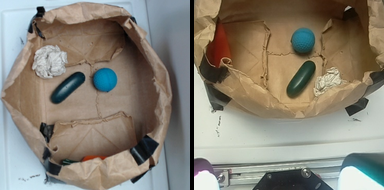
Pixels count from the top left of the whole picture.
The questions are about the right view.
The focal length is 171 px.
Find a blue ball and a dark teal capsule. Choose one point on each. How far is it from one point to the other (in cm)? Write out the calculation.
Blue ball: pixel (303, 39), depth ≈ 28.0 cm
Dark teal capsule: pixel (300, 78), depth ≈ 29.2 cm
Gap in the image plane ≈ 6.3 cm
Depth gap = 29.2 - 28.0 = 1.2 cm
Straight-line distance = √(gap in the image plane² + depth gap²) = √(6.3² + 1.2²) = 6.4 cm
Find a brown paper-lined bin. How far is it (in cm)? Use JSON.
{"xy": [249, 102], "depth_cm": 18.5}
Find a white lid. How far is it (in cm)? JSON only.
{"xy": [285, 133], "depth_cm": 30.0}
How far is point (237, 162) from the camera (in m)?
0.30
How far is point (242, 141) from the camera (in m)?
0.30
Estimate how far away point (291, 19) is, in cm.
32.0
